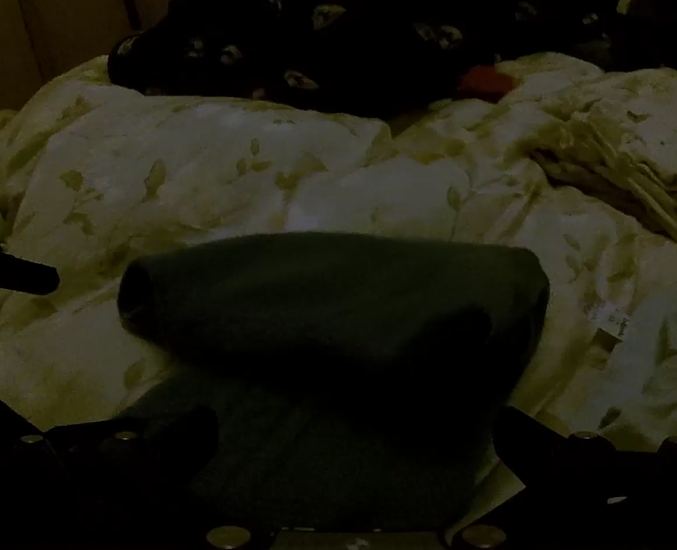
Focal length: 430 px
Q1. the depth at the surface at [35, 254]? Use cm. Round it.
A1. The distance from the camera to the surface at [35, 254] is 32 centimeters.

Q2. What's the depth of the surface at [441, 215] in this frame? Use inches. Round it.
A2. From the viewpoint of this photo, the surface at [441, 215] is 14 inches away.

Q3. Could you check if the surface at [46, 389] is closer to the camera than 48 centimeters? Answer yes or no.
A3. yes

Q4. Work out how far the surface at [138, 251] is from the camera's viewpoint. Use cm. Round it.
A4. From the viewpoint of this photo, the surface at [138, 251] is 34 centimeters away.

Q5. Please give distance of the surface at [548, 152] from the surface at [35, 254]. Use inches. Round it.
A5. The vector from the surface at [548, 152] to the surface at [35, 254] has a length of 21 inches.

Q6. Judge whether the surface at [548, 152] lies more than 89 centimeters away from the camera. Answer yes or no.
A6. no

